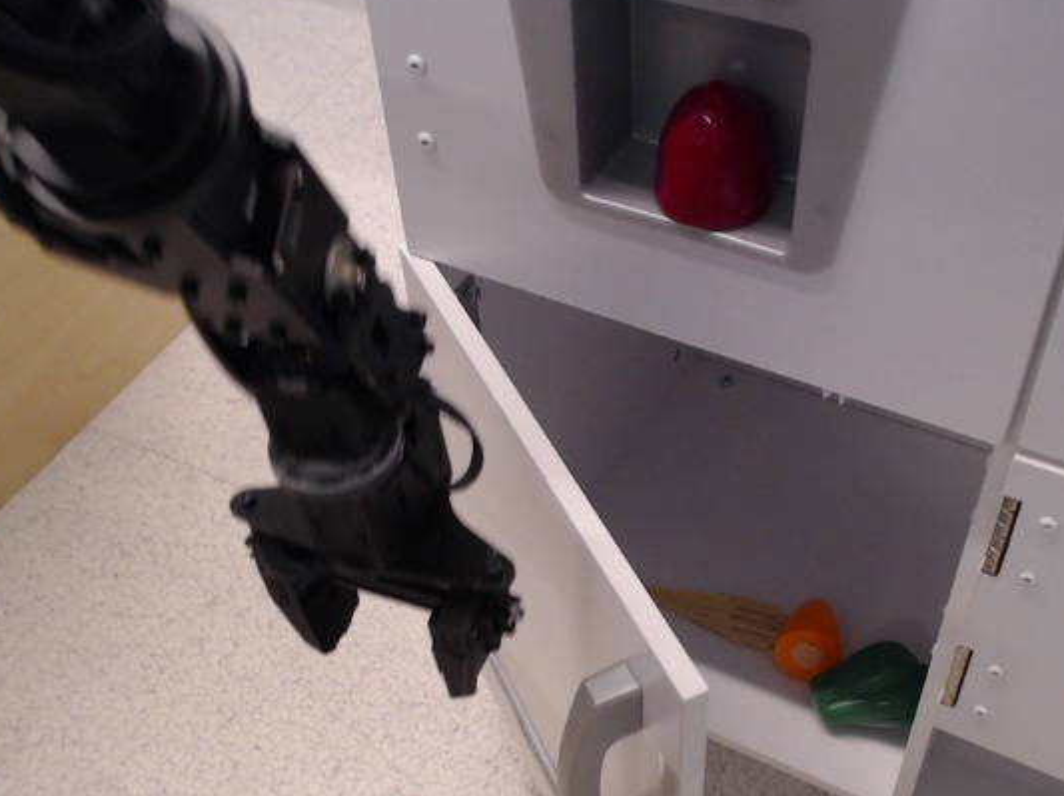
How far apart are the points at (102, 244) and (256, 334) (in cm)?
8.4
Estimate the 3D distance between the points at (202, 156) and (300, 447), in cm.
12.9
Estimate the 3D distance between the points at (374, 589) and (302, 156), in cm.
16.9
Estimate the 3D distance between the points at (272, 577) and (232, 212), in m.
0.174
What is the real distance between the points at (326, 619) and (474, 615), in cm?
7.6
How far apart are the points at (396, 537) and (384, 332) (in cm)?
7.7
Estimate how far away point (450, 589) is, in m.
0.389
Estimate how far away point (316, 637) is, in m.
0.434
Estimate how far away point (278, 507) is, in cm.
40.3
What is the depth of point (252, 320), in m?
0.299
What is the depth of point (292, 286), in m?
0.284
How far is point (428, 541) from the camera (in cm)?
38.9
